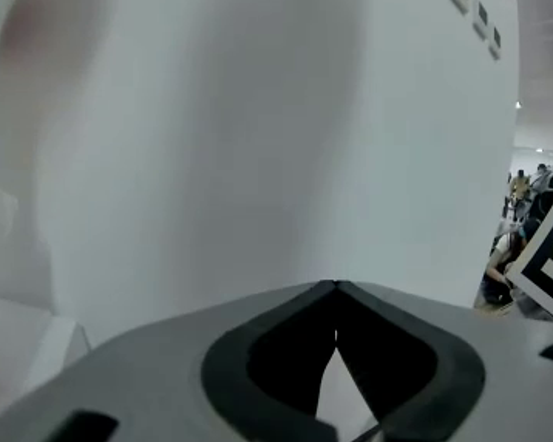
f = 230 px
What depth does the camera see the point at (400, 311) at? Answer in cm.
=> Roughly 7.8 centimetres.
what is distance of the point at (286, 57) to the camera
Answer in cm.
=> Roughly 21.4 centimetres.
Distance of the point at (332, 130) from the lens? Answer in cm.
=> Roughly 26.8 centimetres.
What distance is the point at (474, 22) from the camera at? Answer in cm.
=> Roughly 31.0 centimetres.
